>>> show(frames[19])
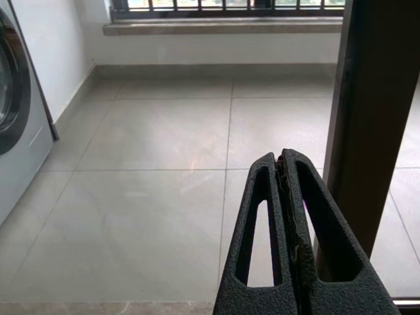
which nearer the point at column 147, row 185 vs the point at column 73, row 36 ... the point at column 147, row 185
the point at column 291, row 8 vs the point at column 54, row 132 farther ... the point at column 291, row 8
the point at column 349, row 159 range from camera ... 66 centimetres
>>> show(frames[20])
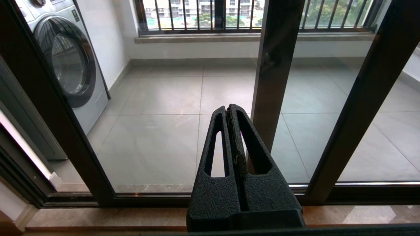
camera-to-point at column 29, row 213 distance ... 96 centimetres
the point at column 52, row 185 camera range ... 107 centimetres
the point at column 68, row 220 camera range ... 98 centimetres
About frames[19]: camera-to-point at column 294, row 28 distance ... 209 centimetres
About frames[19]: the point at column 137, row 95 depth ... 215 centimetres
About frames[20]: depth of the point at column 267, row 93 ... 65 centimetres
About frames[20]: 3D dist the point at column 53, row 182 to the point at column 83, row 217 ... 27 centimetres
